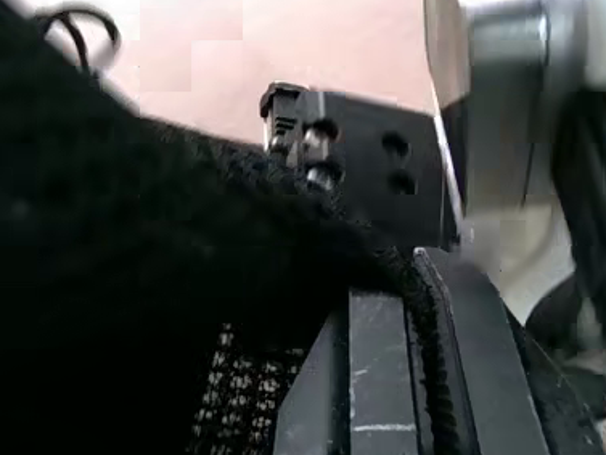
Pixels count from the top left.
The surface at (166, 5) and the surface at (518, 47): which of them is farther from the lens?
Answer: The surface at (166, 5).
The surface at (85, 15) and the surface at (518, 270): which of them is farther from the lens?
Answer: The surface at (85, 15).
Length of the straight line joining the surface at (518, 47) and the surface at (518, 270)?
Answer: Around 4.8 cm.
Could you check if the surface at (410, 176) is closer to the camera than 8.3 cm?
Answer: No.
